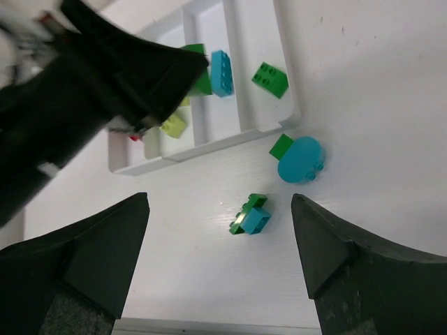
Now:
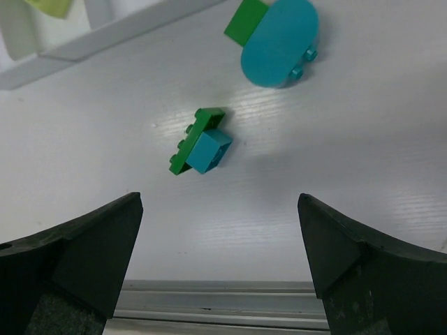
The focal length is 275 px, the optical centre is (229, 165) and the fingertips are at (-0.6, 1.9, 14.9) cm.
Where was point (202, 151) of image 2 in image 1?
[250, 219]
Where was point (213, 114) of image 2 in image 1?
[259, 197]
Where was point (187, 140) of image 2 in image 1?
[242, 212]
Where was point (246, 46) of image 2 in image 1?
[281, 160]
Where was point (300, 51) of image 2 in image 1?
[312, 164]
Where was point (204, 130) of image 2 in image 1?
[253, 206]
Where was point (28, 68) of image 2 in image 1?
[152, 164]
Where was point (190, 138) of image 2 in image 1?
[244, 211]
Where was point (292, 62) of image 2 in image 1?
[307, 169]
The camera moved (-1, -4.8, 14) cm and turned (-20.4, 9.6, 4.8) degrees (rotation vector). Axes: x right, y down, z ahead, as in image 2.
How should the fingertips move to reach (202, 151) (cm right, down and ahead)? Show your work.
Same point in image 1: (250, 219)
Lens distortion: small
Without the rotation = (250, 219) rotated by (20.4, -9.6, -4.8) degrees = (204, 120)
Shift in y = 120 - 151 = -31 px
Pixels from centre = 120 - 165 = -45 px
Depth = (focal length * move down - pixels from centre * move ahead) / shift = (275 * (-4.8) - (-45) * 14) / (-31) = (-1320 - (-630)) / (-31) = -690 / (-31) = 22.3 cm
Right of the camera = (x - centre x) * depth / focal length = (202 - 229) * 22.3 / 275 = -2.2 cm
Down from the camera = (y - centre y) * depth / focal length = (151 - 165) * 22.3 / 275 = -1.1 cm
Offset = (right, down, depth) - fingertips = (-2.2, -1.1, 22.3) - (-0.6, 1.9, 14.9) = (-1.6, -3.0, 7.4) cm
Between the fingers? no
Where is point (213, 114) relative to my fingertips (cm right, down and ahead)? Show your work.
Same point in image 1: (259, 197)
Lens distortion: small
Without the rotation = (259, 197) rotated by (20.4, -9.6, -4.8) degrees = (211, 97)
Shift in y = 97 - 114 = -17 px
Pixels from centre = 97 - 165 = -68 px
Depth = (focal length * move down - pixels from centre * move ahead) / shift = (275 * (-4.8) - (-68) * 14) / (-17) = (-1320 - (-952)) / (-17) = -368 / (-17) = 21.6 cm
Right of the camera = (x - centre x) * depth / focal length = (213 - 229) * 21.6 / 275 = -1.3 cm
Down from the camera = (y - centre y) * depth / focal length = (114 - 165) * 21.6 / 275 = -4.0 cm
Offset = (right, down, depth) - fingertips = (-1.3, -4.0, 21.6) - (-0.6, 1.9, 14.9) = (-0.7, -5.9, 6.7) cm
Between the fingers? no
